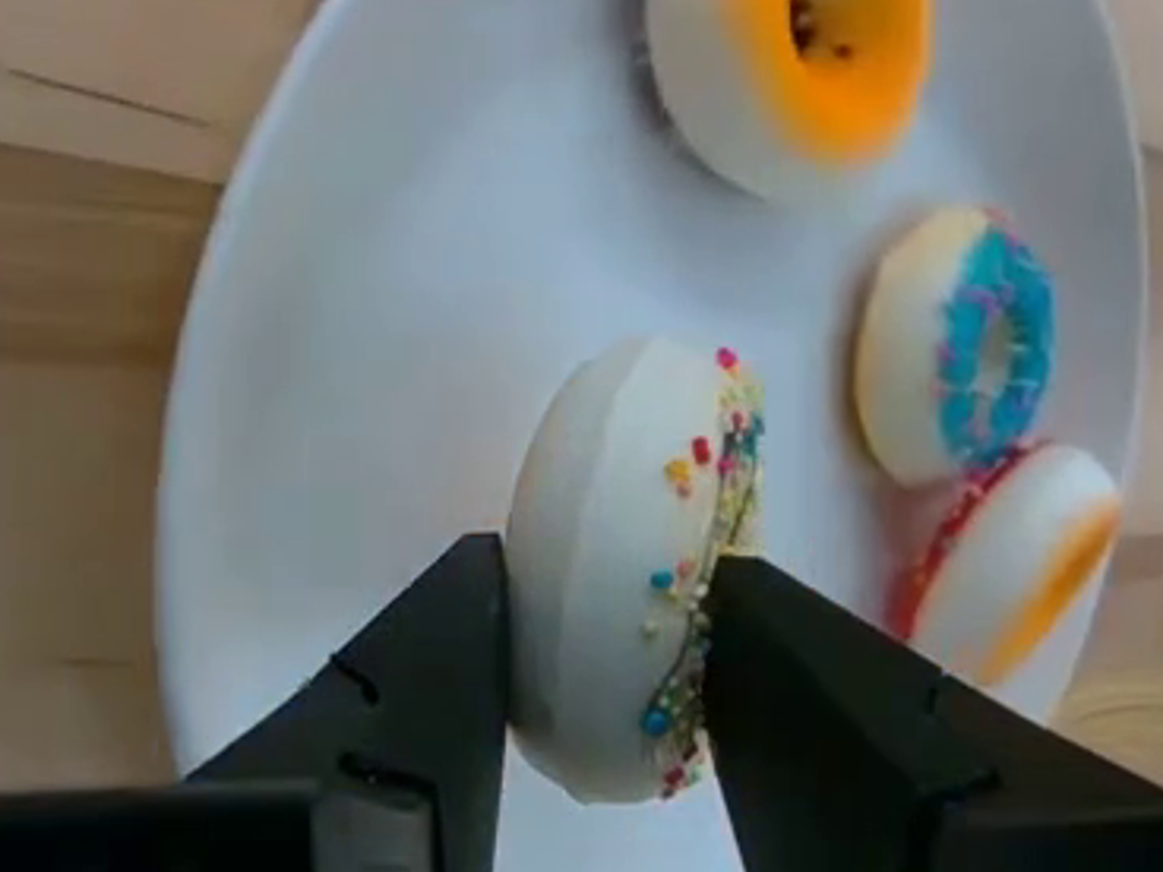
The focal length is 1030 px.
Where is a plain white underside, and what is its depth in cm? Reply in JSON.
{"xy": [560, 545], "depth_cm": 9.2}
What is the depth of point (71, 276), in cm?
10.4
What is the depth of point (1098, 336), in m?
0.200
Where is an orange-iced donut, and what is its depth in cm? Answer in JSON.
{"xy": [785, 14], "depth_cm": 12.9}
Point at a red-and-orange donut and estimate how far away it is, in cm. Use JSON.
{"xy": [1012, 563], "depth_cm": 17.2}
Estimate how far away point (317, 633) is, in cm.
12.3
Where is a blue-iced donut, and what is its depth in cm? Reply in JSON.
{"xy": [955, 349], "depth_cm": 16.5}
